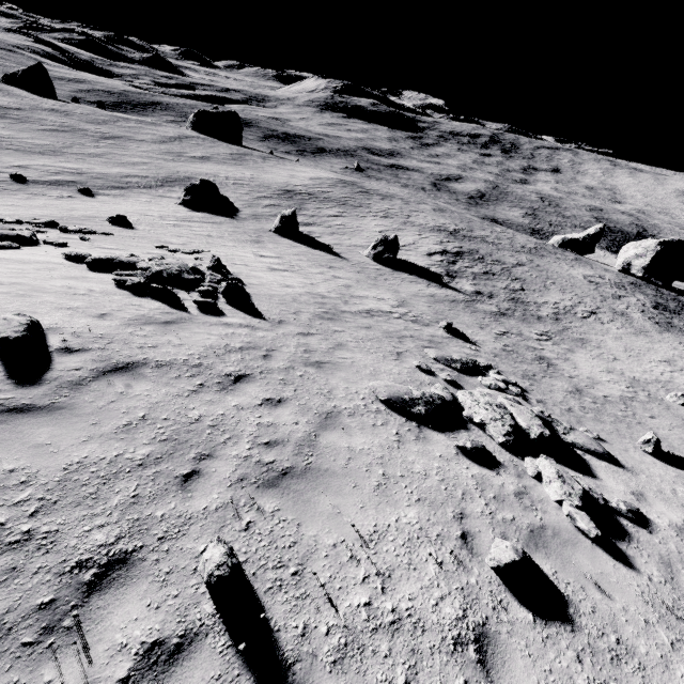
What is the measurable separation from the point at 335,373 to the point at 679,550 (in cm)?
745

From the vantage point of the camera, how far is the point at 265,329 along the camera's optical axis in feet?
34.1

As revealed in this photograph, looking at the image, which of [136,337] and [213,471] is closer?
[213,471]

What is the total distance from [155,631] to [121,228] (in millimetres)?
24806

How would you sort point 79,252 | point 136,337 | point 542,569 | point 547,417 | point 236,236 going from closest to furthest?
point 542,569 → point 136,337 → point 547,417 → point 79,252 → point 236,236

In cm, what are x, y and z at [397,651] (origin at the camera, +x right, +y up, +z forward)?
(57, -323, 357)

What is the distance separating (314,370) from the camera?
28.9 feet

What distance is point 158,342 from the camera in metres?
7.98

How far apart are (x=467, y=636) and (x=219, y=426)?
14.6ft

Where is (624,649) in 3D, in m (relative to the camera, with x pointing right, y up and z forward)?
(3.47, -3.77, 4.20)

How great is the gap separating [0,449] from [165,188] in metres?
41.4

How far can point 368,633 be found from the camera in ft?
12.0

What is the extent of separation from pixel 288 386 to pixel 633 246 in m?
60.6

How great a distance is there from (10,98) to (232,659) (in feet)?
340

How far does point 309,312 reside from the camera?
43.4ft

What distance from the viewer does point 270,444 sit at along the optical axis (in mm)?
5832

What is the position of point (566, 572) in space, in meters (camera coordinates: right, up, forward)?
(3.30, -3.38, 5.02)

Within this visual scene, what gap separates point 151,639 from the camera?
3.20 m

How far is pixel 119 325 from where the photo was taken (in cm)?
823

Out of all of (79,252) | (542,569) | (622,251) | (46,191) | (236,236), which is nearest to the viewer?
(542,569)

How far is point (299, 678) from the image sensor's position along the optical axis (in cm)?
322

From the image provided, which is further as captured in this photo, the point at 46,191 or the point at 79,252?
the point at 46,191

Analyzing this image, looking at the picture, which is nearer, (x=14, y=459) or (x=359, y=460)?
(x=14, y=459)
